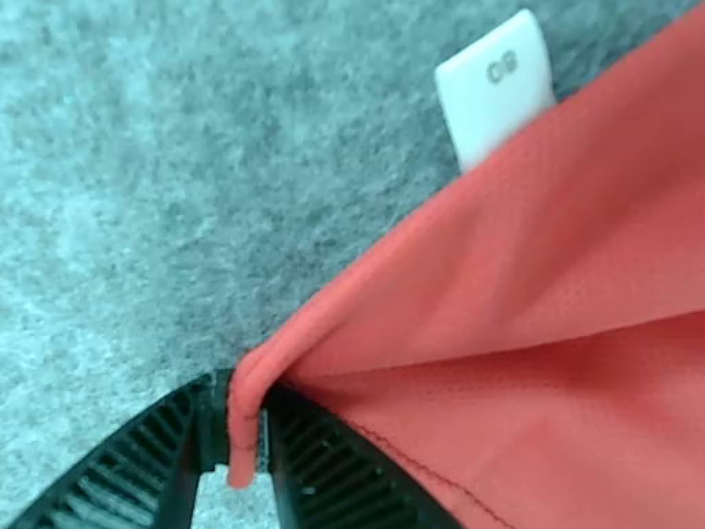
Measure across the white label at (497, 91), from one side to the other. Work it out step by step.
Physical span ≈ 1.4 cm
Edges: (467, 47), (521, 127)
Apparent span = sqrt((521 - 467)^2 + (127 - 47)^2) = 97 px
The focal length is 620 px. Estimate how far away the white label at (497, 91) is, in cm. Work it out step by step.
Depth = focal length * physical span / apparent span = 620 * 1.4 / 97 = 8.9 cm
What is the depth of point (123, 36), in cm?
8.9
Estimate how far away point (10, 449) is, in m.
0.124
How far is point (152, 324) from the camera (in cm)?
11.2
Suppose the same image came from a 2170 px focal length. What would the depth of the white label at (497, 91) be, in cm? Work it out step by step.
Depth = focal length * physical span / apparent span = 2170 * 1.4 / 97 = 31.3 cm
